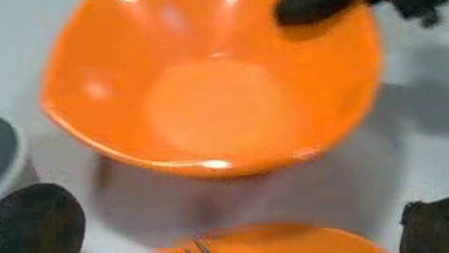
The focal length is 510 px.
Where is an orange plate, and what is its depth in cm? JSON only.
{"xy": [176, 76], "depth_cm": 38.5}
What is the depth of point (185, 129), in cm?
34.5
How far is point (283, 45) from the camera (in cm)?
36.1
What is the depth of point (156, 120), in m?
0.35
